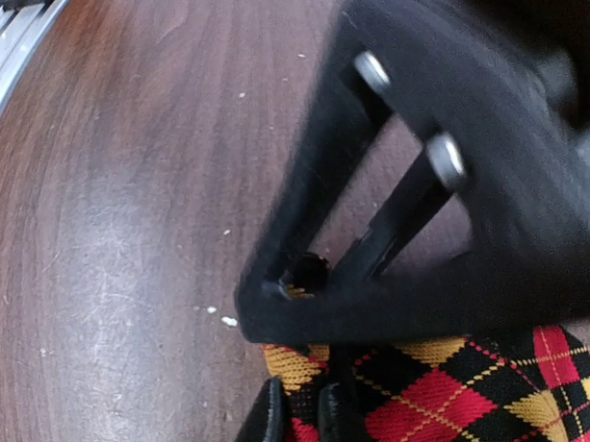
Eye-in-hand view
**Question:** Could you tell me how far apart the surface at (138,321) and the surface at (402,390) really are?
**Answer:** 9.1 centimetres

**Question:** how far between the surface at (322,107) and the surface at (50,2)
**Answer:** 25.6 centimetres

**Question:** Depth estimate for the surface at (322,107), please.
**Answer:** 6.0 centimetres

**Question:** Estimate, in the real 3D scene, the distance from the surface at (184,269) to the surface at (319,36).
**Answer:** 15.8 centimetres

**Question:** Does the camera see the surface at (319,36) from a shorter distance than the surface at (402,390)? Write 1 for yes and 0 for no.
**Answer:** 0

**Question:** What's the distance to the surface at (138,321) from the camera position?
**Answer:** 9.8 centimetres

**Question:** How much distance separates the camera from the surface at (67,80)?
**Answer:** 13.2 centimetres

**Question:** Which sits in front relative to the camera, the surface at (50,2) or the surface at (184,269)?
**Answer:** the surface at (184,269)

